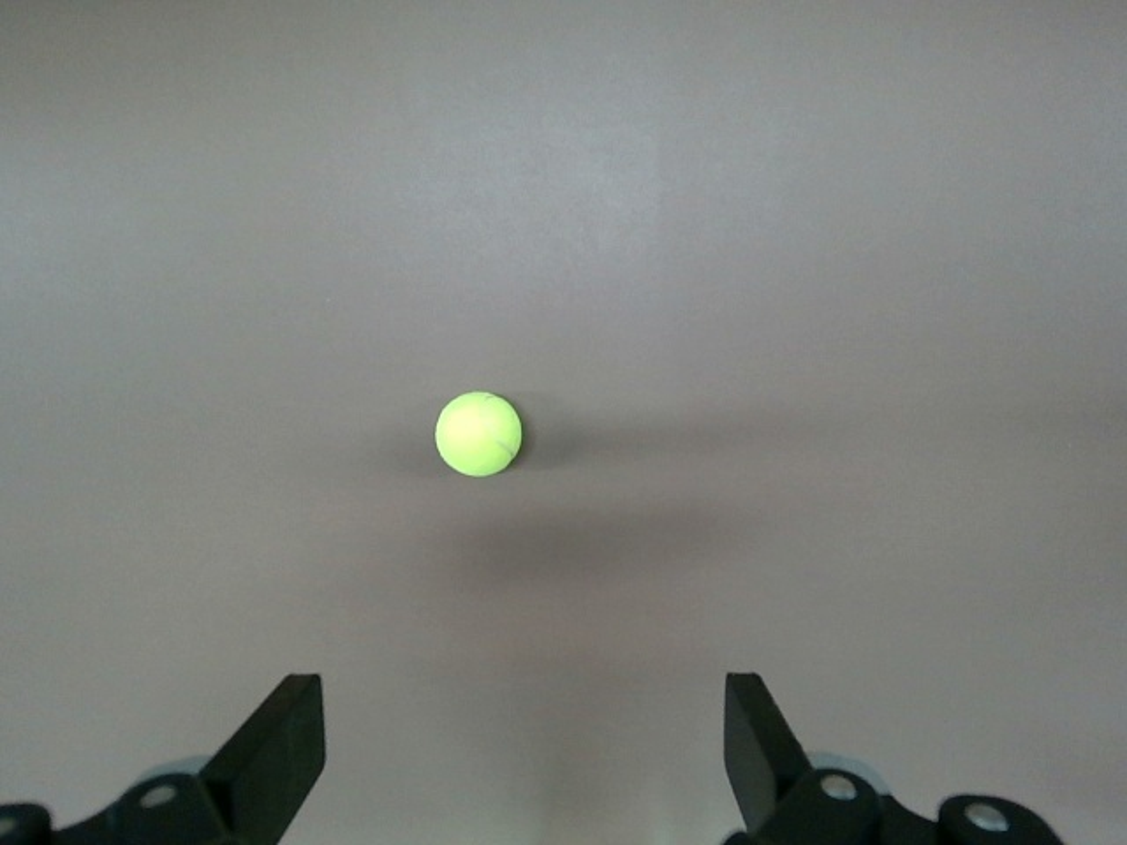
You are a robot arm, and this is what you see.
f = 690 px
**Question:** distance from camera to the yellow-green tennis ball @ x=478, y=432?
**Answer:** 19.9 in, roughly.

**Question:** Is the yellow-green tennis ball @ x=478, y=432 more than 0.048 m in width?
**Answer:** yes

